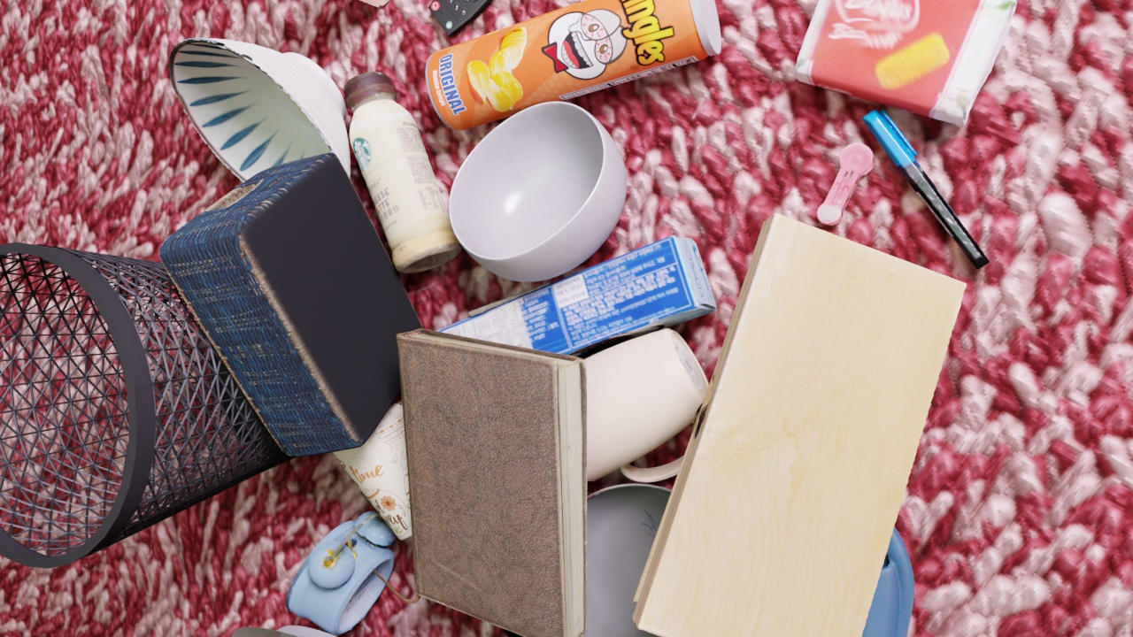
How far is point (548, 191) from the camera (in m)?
0.564
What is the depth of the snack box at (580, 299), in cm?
61.2
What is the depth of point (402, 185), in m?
0.636
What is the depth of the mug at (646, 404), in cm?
58.7
